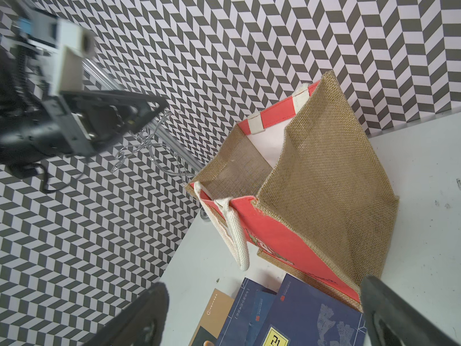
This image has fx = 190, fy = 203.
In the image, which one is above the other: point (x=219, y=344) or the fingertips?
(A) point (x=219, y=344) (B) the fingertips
B

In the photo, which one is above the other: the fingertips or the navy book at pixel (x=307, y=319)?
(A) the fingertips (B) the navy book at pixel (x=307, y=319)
A

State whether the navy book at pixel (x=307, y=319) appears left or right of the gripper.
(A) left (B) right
B

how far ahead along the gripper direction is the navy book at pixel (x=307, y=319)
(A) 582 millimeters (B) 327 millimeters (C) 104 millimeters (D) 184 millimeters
C

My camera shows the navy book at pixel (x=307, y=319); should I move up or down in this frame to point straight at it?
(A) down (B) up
A

